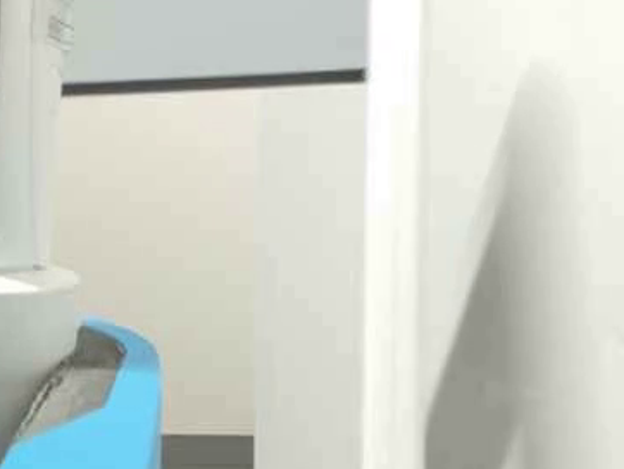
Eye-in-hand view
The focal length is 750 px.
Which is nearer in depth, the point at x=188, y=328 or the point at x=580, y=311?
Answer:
The point at x=580, y=311.
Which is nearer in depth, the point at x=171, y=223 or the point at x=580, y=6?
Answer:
The point at x=580, y=6.
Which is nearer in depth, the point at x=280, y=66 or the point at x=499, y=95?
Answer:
The point at x=280, y=66.
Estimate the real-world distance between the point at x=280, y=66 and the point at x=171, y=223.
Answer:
78.5 centimeters.
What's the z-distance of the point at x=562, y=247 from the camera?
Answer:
30.3 centimeters.
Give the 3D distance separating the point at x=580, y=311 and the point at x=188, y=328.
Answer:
81.8 centimeters.
